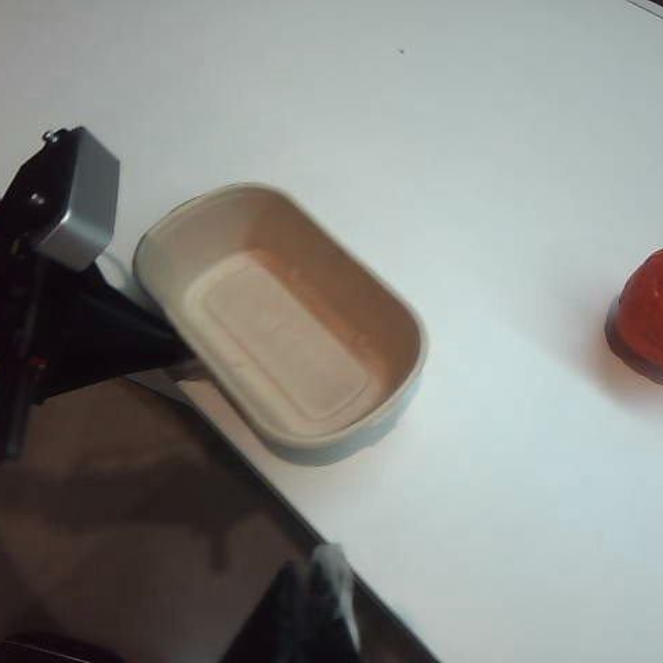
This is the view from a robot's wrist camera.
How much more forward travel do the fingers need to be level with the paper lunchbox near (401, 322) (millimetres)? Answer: ~268 millimetres
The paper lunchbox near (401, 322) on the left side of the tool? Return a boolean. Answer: False
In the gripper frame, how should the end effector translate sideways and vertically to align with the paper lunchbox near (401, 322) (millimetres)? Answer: Right by 24 millimetres, down by 115 millimetres
